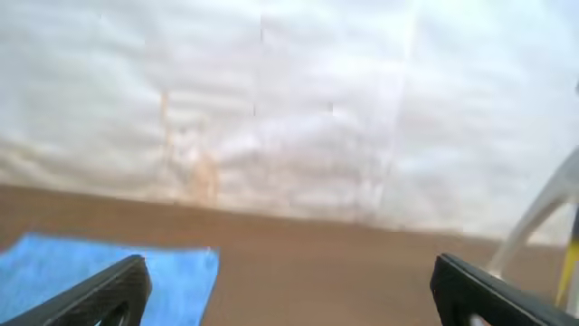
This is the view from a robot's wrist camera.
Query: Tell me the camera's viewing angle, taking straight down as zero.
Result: 73°
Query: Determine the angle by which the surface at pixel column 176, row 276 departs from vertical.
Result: 89°
